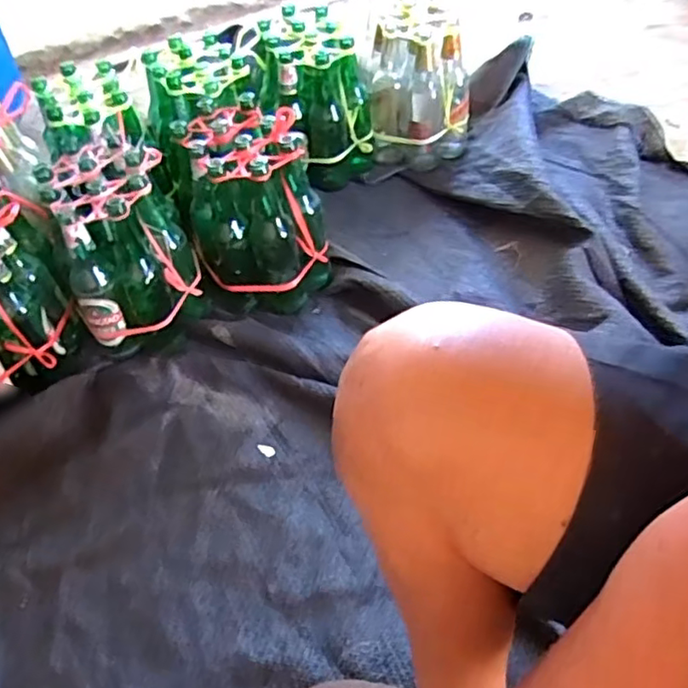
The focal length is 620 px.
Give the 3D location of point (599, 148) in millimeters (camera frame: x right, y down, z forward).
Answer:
(523, -398, 1337)

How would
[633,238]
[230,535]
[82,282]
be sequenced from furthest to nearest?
[633,238], [82,282], [230,535]

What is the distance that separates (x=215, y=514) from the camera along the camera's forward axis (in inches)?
32.19

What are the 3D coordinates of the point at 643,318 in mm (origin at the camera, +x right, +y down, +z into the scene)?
(443, -36, 952)

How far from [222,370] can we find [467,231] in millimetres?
542

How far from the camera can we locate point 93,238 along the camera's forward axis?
87.4 cm

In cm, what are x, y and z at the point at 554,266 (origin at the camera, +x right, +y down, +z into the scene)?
(36.0, -13.1, 110.0)

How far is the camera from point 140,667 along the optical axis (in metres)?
0.695

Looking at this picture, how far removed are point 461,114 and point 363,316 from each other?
0.521 meters

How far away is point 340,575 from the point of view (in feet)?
2.462

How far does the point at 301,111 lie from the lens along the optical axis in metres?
1.214

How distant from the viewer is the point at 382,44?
1.214m

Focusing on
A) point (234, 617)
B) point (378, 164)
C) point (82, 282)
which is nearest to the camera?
point (234, 617)

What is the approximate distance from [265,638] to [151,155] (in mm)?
693

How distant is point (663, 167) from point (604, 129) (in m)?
0.142

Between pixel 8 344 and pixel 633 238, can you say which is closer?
pixel 8 344

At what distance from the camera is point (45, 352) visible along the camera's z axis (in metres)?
0.900

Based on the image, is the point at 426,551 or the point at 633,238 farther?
the point at 633,238

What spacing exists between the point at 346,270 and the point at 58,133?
1.720ft

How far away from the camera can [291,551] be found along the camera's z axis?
77.4cm

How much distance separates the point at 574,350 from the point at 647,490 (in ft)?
0.261

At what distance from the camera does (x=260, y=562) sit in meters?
0.766

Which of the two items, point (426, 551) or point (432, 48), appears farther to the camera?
point (432, 48)
